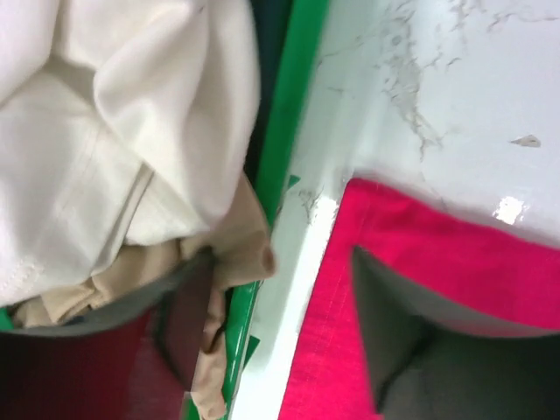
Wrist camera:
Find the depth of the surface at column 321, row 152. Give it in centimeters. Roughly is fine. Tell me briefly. Roughly 19 cm from the viewpoint.
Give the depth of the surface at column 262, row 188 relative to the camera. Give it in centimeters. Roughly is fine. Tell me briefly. 15 cm or so.
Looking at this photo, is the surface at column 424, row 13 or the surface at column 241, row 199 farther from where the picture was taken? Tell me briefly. My answer is the surface at column 424, row 13.
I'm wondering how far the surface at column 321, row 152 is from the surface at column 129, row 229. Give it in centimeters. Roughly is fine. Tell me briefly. Roughly 11 cm in a straight line.
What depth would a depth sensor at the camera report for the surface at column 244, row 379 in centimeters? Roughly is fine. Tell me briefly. Estimated at 28 cm.
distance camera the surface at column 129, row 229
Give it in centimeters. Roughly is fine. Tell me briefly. Its depth is about 12 cm.
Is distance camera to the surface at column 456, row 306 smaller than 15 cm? yes
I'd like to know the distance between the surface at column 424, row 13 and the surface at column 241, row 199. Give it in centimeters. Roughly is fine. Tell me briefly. Approximately 12 cm.
